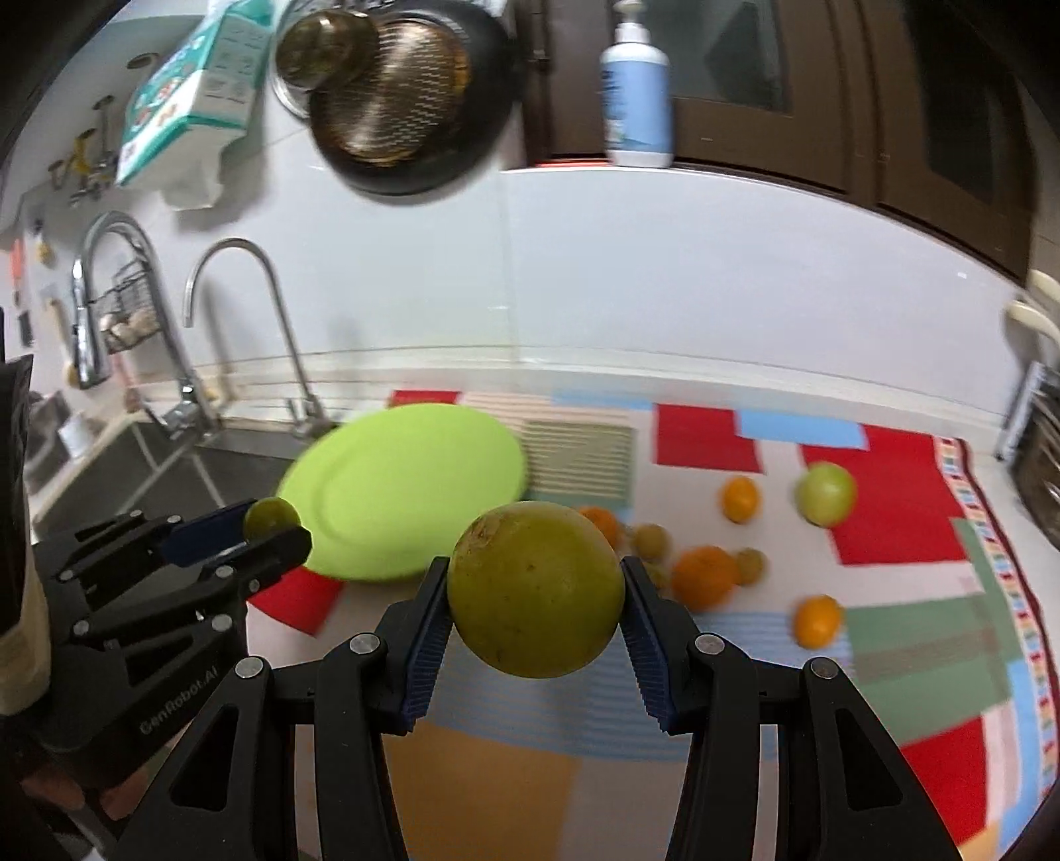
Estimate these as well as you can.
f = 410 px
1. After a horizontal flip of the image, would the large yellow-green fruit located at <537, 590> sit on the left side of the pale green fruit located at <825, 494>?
No.
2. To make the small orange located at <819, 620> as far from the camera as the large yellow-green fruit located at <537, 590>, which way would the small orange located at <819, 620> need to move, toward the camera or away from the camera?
Toward the camera.
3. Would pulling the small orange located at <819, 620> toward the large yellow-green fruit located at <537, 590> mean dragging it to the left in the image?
Yes.
